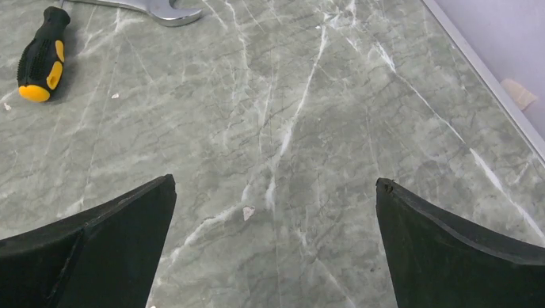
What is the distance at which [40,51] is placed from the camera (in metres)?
0.247

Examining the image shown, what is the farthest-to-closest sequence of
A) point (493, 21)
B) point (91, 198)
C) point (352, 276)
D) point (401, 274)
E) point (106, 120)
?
point (493, 21), point (106, 120), point (91, 198), point (352, 276), point (401, 274)

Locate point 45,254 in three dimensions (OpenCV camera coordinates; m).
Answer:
(-0.047, 0.021, 0.074)

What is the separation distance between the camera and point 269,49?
27.3 centimetres

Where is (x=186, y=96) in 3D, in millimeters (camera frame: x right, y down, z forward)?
(-63, -42, 254)

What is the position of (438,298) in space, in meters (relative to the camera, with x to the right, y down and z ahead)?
(0.043, 0.037, 0.087)

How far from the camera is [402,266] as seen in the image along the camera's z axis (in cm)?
11.5

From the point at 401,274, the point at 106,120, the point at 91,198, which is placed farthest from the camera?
the point at 106,120

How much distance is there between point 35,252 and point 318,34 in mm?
253

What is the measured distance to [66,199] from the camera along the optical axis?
0.725 feet

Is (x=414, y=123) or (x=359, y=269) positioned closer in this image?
(x=359, y=269)

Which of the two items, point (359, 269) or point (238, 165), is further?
point (238, 165)

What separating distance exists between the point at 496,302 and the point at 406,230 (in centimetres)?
4.7

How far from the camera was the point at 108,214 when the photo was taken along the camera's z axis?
0.329 feet

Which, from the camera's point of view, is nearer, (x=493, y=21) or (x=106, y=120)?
(x=106, y=120)

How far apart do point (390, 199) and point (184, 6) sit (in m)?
0.253

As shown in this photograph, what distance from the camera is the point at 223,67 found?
265mm

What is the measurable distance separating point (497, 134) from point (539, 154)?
0.029m

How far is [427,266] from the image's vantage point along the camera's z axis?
0.309ft

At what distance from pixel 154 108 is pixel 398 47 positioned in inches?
7.69

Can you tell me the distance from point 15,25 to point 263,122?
23.0 cm

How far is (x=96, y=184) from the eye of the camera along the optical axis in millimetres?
225

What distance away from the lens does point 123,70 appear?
0.875ft
